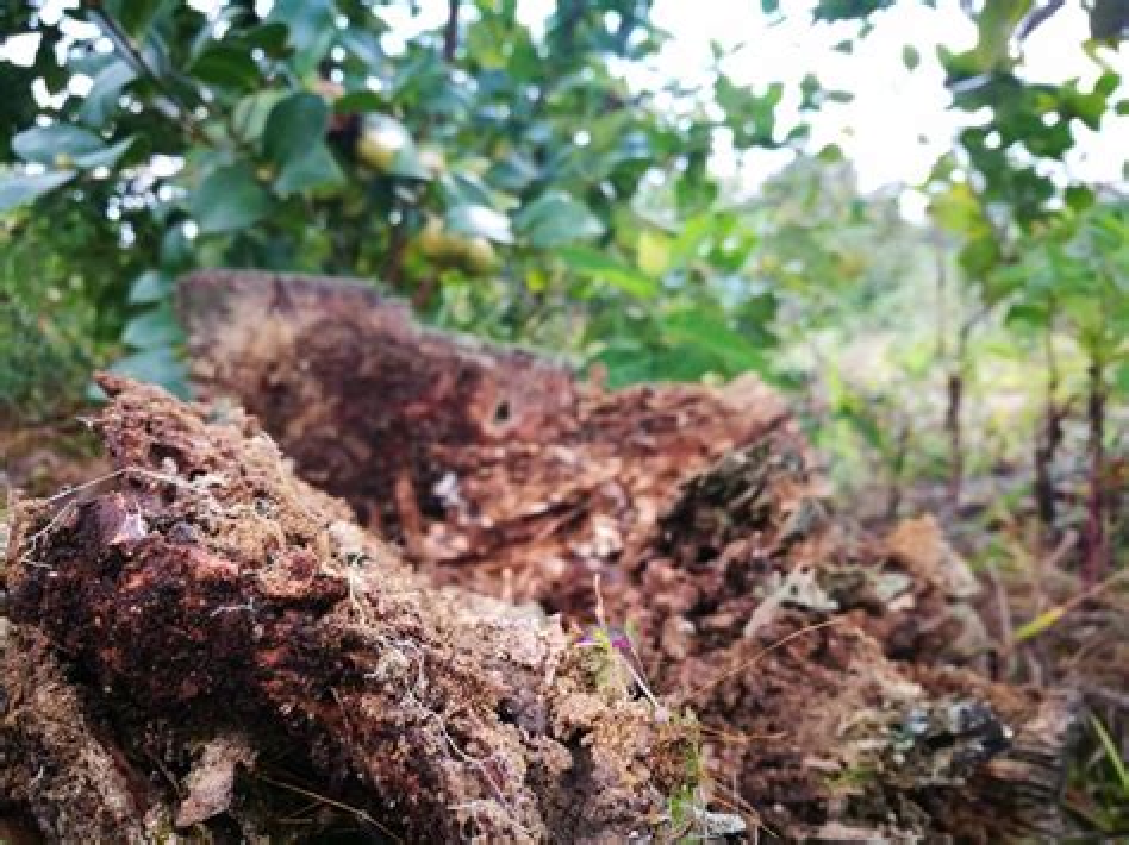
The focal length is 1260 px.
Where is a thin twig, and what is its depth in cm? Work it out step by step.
Position in the image: (761, 655)
Edges: (687, 696), (841, 617)
Span in pixels = √((841 − 687)² + (696 − 617)²) = 173 px
Actual span ≈ 6.5 cm
Depth = focal length × actual span / span in pixels = 1260 × 6.5 / 173 = 47.3 cm
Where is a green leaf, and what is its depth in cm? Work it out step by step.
Position in the image: (713, 339)
Edges: (668, 315), (763, 365)
Span in pixels = √((763 − 668)² + (365 − 315)²) = 107 px
Actual span ≈ 6.8 cm
Depth = focal length × actual span / span in pixels = 1260 × 6.8 / 107 = 80.1 cm
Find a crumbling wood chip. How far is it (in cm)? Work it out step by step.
Position in the image: (213, 779)
Edges: (182, 827), (241, 736)
Span in pixels = √((241 − 182)² + (827 − 736)²) = 108 px
Actual span ≈ 3.5 cm
Depth = focal length × actual span / span in pixels = 1260 × 3.5 / 108 = 40.8 cm
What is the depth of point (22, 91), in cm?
63.8
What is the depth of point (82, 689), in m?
0.42
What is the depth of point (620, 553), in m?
0.64
